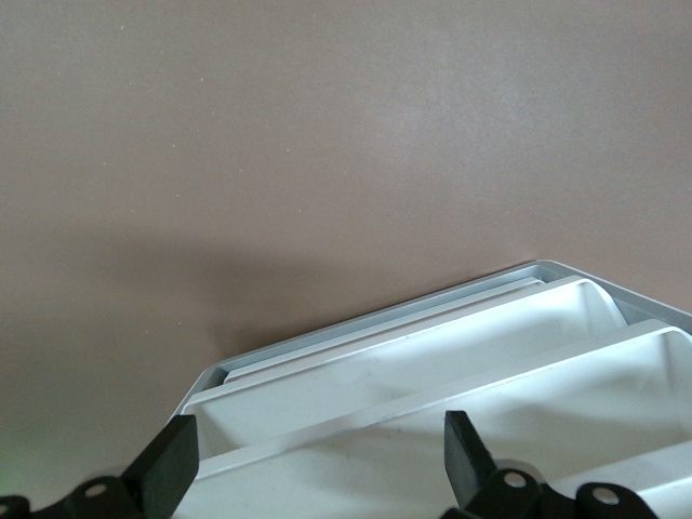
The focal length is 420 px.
Let me know the depth of the point at (573,138). Reply in plain English.

Somewhere near 31.0 cm.

In this picture, how far from the camera is the point at (222,330)? Reply in plain English.

Close to 34.4 cm.

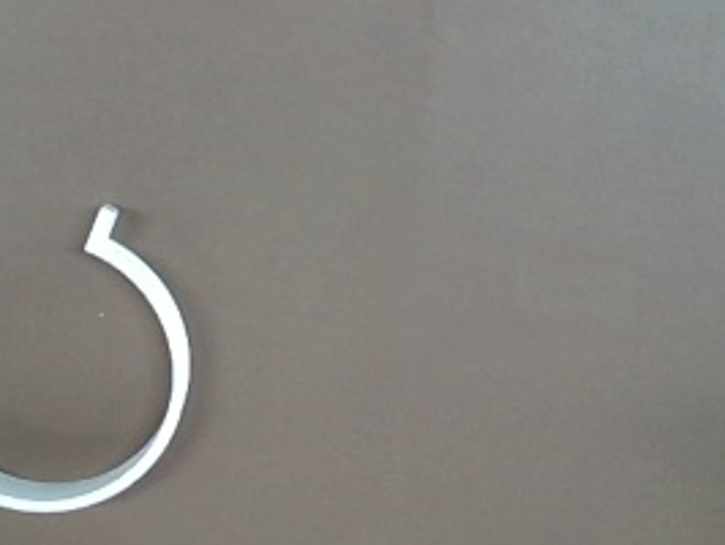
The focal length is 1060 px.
Let me know the depth of the point at (203,480). Reply in plain English.

Somewhere near 60.7 cm.

In this picture, how far from the camera is the point at (524,309)? Reply in plain English.

Close to 60.7 cm.

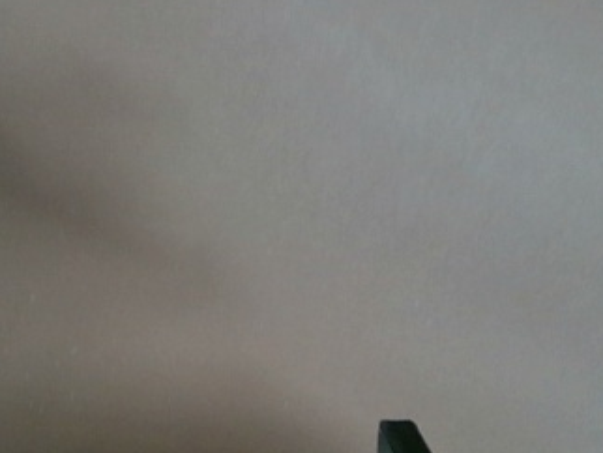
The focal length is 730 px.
Let me know the depth of the point at (160,448). Reply in plain English.

Somewhere near 37.2 cm.

In this picture, how far from the camera is the point at (17,409)? Reply in plain English.

Close to 35.3 cm.

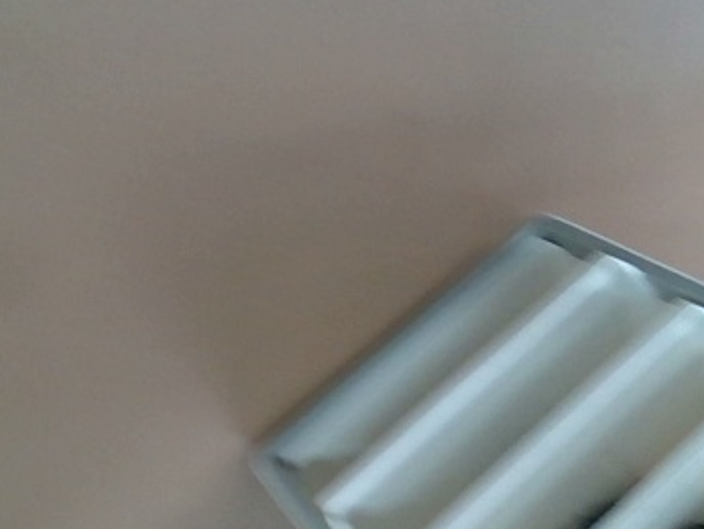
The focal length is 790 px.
Let me know the depth of the point at (340,367). Reply in plain English.

Somewhere near 56.6 cm.

In this picture, how far from the camera is the point at (116,332)? Reply in plain English.

Close to 46.3 cm.

